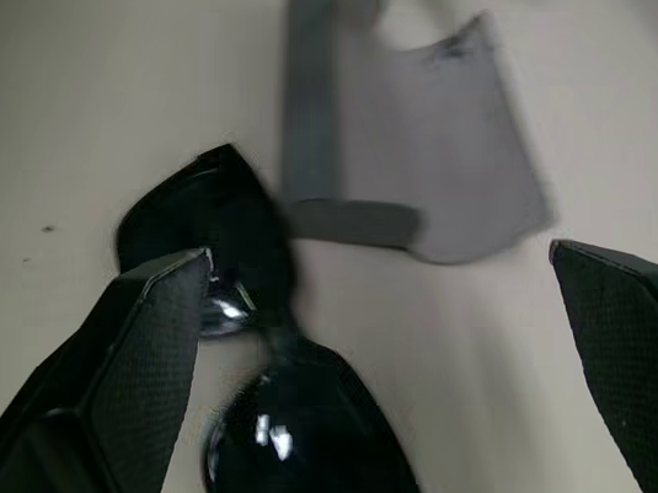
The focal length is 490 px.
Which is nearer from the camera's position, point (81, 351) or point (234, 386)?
point (81, 351)

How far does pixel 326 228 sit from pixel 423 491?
8.9 centimetres

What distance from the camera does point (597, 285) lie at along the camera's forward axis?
0.085m

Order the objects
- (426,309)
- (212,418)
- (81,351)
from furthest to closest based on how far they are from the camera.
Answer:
(426,309), (212,418), (81,351)

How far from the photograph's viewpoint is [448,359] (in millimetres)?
173

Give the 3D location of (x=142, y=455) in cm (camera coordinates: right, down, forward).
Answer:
(-2.6, 3.0, 6.9)

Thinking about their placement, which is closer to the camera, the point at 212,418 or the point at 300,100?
the point at 212,418

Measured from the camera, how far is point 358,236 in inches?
7.06

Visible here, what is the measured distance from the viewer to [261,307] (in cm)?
14.3

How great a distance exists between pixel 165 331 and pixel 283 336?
67 mm

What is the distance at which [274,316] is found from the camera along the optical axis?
14.3cm

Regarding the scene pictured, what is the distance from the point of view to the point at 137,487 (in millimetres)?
68

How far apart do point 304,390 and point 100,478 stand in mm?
80

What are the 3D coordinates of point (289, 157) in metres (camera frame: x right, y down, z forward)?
(-0.015, -0.033, 0.180)

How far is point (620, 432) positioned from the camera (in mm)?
78

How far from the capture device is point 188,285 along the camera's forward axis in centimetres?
8.9

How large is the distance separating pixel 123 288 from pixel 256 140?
122 millimetres

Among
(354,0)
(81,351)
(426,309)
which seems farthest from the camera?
(354,0)

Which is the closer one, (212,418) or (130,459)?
(130,459)

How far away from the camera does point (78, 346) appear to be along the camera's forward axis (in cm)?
6.4

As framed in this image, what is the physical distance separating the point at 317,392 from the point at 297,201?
0.208 ft

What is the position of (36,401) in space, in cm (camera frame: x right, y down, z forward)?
(-3.5, 1.9, 5.8)

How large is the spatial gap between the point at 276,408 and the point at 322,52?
0.510 ft
